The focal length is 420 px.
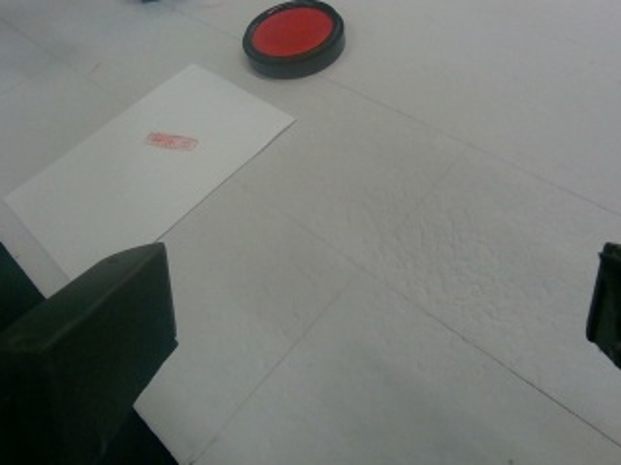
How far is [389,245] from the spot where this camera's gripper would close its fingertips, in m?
0.088

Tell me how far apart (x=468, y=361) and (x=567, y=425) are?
0.130ft

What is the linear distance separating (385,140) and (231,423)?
15.9 centimetres

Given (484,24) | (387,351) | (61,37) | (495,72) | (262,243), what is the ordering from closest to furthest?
(387,351) < (262,243) < (495,72) < (484,24) < (61,37)

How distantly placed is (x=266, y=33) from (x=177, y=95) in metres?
0.073

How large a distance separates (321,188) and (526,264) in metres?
0.106

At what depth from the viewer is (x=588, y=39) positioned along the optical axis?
0.246 meters

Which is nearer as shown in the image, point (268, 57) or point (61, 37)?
point (268, 57)

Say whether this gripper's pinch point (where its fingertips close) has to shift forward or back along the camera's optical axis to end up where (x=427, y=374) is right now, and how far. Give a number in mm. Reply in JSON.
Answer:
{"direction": "forward", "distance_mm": 52}

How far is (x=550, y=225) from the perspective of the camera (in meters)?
0.187

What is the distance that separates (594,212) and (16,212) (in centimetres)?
30.9

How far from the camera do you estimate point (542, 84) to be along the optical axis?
0.765 feet

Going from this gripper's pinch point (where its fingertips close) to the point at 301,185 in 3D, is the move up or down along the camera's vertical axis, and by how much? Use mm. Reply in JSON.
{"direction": "up", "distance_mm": 32}

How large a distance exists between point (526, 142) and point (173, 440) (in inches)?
8.53

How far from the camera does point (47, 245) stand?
0.777ft

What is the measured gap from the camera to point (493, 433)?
149 mm

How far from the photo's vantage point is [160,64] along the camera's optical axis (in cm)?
30.9

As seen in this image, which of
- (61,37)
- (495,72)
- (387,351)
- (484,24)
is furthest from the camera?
(61,37)

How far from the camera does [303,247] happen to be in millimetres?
206

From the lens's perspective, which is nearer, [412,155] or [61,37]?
[412,155]

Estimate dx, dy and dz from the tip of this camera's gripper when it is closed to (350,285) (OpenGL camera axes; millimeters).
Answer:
(1, -18, -79)

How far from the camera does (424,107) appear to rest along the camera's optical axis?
24.0 cm

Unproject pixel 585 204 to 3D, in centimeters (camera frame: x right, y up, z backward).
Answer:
(12.9, 1.3, -18.9)

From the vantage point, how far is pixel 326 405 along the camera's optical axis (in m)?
0.165

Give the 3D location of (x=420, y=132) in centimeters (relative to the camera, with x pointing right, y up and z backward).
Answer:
(6.1, 5.6, -23.1)

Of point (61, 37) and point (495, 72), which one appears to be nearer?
point (495, 72)

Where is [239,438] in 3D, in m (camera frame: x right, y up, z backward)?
(-0.027, -0.080, -0.166)
